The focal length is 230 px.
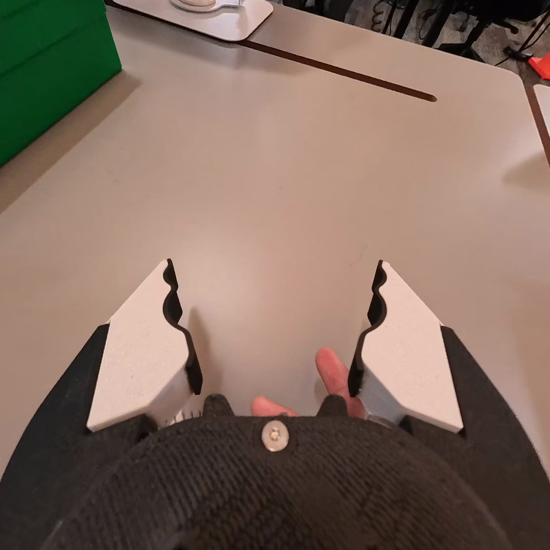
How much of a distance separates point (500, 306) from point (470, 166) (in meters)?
0.187

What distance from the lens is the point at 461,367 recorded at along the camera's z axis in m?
0.068

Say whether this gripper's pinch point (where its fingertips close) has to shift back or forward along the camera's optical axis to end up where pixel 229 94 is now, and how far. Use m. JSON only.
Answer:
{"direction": "forward", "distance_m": 0.144}

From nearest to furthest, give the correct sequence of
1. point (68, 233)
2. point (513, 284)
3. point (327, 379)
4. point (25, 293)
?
point (327, 379) → point (25, 293) → point (68, 233) → point (513, 284)

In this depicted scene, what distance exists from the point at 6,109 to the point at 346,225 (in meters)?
0.320

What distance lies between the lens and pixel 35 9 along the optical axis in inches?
7.65

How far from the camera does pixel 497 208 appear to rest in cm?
26.4

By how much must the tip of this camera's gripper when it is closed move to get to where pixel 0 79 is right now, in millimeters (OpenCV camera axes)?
(-226, -146, 37)

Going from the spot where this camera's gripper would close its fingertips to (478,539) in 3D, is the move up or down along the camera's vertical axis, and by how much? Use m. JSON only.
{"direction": "down", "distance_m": 0.057}

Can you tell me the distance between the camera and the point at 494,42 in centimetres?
220.2

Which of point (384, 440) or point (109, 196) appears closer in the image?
point (384, 440)

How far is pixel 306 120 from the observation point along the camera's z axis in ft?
0.960

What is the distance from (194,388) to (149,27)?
1.679 feet

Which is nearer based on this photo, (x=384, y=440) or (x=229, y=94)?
(x=384, y=440)

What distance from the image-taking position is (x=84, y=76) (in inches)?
9.89

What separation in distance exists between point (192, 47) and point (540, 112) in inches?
21.75

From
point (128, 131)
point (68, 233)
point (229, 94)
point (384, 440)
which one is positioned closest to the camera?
point (384, 440)

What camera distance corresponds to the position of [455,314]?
0.662ft

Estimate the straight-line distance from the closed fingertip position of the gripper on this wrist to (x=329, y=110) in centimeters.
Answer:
26.6

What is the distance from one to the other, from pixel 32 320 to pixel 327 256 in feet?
0.757

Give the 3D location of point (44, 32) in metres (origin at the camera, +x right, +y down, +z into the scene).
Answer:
(-0.205, -0.216, 0.205)

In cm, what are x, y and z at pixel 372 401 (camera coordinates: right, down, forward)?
(2.9, 3.7, 6.8)

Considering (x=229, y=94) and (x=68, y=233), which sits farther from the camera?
(x=229, y=94)

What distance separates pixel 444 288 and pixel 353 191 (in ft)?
0.426

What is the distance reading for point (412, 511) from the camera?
1.58 inches

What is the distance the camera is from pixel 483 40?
2179 millimetres

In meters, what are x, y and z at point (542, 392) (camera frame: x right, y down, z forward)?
(0.210, 0.093, 0.181)
